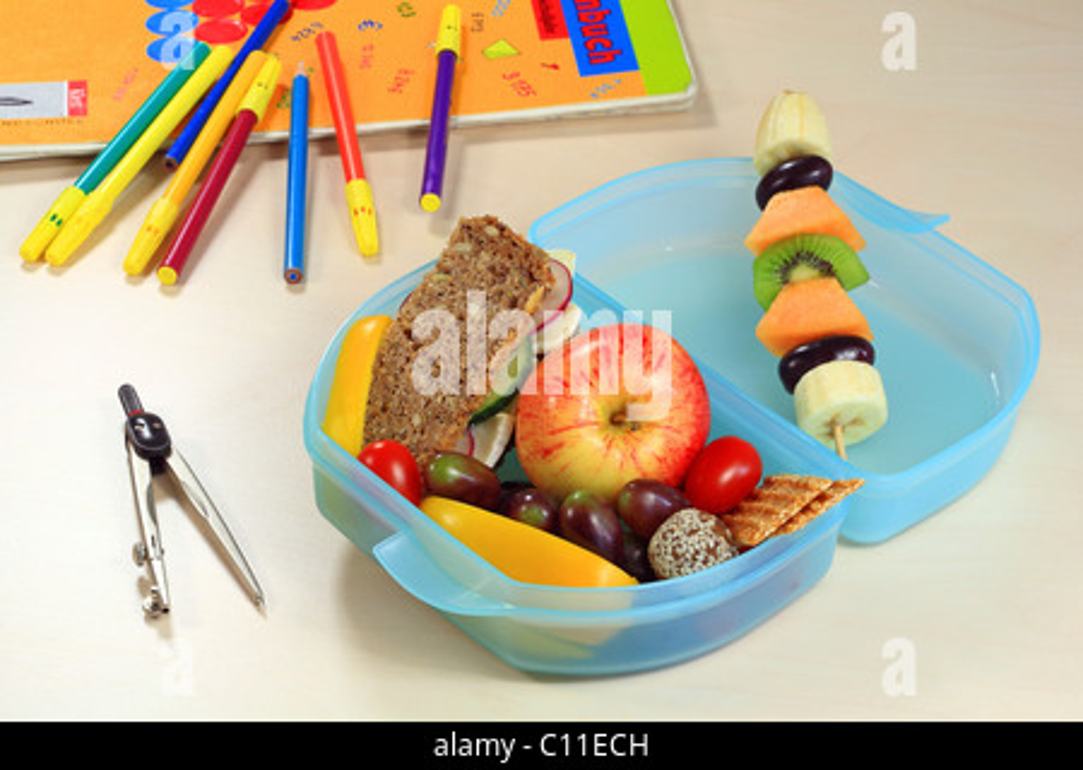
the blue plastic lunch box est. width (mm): 180
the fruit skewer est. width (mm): 46
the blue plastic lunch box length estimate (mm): 274
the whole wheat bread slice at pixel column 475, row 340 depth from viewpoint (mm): 799
